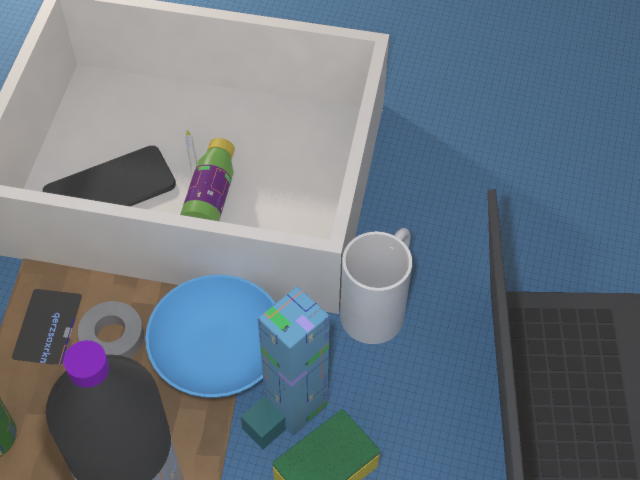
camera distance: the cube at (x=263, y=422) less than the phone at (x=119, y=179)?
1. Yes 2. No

1. Yes

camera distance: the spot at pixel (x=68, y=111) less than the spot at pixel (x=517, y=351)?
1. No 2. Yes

1. No

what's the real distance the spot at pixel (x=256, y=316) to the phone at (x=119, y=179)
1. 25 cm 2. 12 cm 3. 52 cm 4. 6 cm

1. 25 cm

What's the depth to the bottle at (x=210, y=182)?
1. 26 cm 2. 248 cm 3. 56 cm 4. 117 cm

4. 117 cm

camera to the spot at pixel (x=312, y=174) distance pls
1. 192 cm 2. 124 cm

2. 124 cm

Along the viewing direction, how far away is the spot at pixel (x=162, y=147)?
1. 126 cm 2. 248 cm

1. 126 cm

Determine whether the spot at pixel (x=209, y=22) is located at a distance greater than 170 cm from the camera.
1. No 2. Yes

1. No

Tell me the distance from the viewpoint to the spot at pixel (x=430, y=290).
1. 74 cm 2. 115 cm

2. 115 cm

